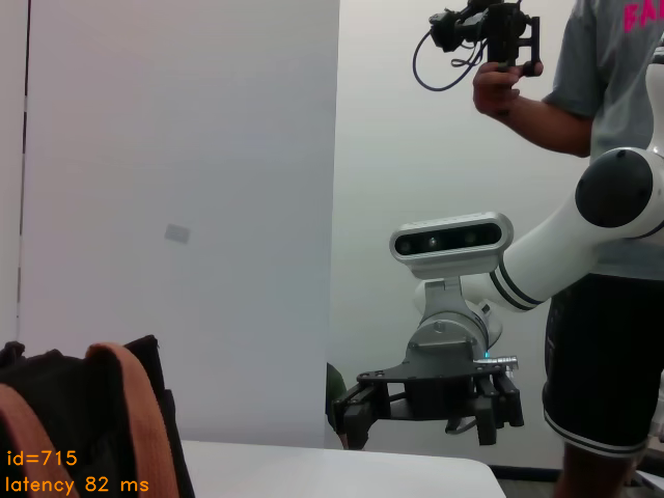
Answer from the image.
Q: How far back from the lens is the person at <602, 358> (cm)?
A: 120.2 centimetres
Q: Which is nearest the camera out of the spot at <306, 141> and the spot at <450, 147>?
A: the spot at <306, 141>
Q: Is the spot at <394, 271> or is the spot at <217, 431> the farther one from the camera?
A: the spot at <394, 271>
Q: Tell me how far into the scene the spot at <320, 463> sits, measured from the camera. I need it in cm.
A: 79.2 centimetres
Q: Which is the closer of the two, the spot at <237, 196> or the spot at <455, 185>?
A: the spot at <237, 196>
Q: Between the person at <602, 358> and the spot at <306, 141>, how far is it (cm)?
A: 73.9 centimetres
